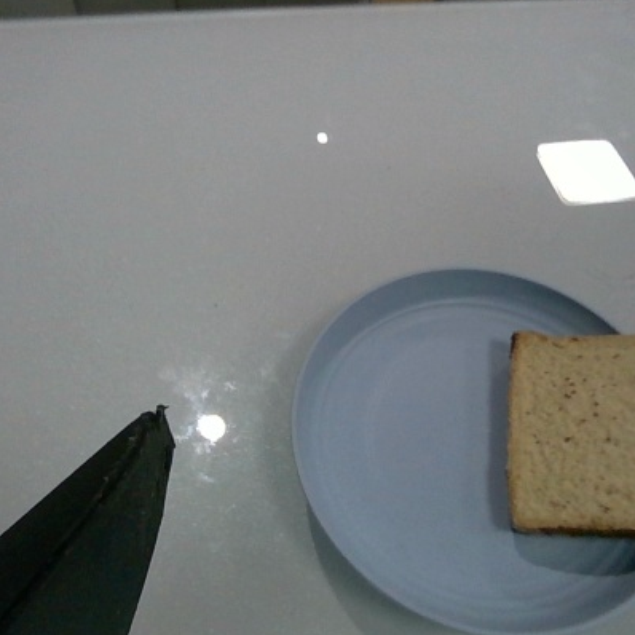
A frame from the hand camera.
fingertips → the plate at <394, 434>: 0.244 metres
